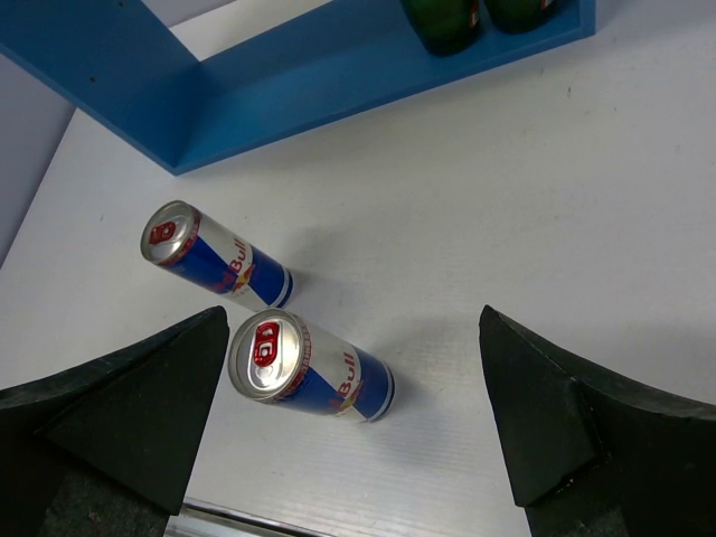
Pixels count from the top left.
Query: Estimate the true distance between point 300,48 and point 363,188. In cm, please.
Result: 25.1 cm
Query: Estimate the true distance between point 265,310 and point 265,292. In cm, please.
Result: 14.3 cm
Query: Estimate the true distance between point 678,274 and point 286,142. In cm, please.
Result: 40.3 cm
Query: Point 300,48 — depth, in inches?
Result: 22.0 in
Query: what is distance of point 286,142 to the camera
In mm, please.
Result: 512 mm
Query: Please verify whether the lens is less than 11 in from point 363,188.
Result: No
